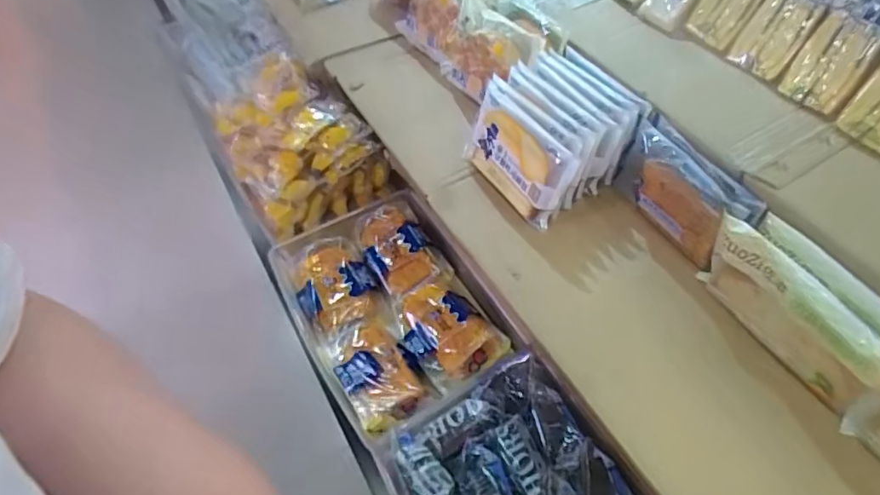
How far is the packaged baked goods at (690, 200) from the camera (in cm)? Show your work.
Edges: (639, 124), (756, 223)
Physical span: about 16.3 cm
Span in pixels = sqrt((756 - 639)^2 + (223 - 124)^2) = 153 px
Focal length: about 540 px
Distance = focal length * physical span / span in pixels = 540 * 16.3 / 153 = 57.5 cm
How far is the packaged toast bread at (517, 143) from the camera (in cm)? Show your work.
Edges: (495, 77), (545, 228)
Physical span: about 17.4 cm
Span in pixels = sqrt((545 - 495)^2 + (228 - 77)^2) = 159 px
Distance = focal length * physical span / span in pixels = 540 * 17.4 / 159 = 59.1 cm
